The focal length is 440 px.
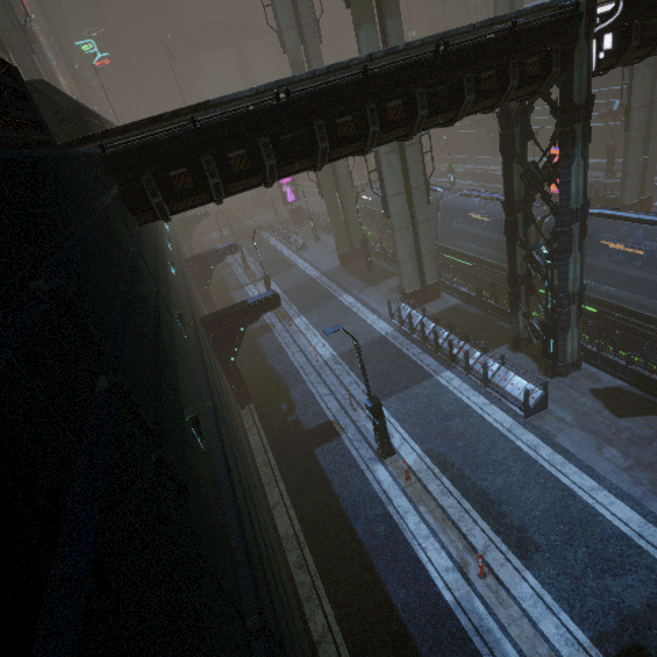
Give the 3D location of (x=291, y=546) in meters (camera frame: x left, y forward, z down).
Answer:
(1.19, 13.44, 6.96)

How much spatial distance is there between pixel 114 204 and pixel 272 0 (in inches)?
998

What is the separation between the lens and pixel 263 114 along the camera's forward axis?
9.69 meters

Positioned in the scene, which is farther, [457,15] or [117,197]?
[457,15]

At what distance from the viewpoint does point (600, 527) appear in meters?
11.5

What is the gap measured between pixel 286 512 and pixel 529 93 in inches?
587

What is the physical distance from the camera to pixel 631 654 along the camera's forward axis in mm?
8901

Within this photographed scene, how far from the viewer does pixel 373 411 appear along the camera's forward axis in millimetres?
14754

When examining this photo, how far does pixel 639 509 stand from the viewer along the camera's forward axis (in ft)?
38.3

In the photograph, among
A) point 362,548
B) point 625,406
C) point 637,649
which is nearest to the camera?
point 637,649

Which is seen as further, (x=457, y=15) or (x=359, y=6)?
(x=457, y=15)

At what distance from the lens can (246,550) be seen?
6.78 meters

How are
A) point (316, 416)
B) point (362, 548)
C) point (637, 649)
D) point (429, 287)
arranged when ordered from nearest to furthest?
point (637, 649) < point (362, 548) < point (316, 416) < point (429, 287)

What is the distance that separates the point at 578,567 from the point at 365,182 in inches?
1294

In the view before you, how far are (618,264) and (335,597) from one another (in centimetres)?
1603

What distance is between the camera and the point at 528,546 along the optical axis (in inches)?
454

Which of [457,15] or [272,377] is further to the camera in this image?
[457,15]

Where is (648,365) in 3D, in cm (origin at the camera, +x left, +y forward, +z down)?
(-1182, 1607, 141)

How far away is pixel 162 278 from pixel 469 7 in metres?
80.7

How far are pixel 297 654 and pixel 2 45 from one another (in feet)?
100

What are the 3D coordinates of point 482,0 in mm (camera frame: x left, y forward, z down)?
(-22719, 68018, -48363)

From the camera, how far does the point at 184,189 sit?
10098 millimetres

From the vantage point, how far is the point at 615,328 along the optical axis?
17.5 metres
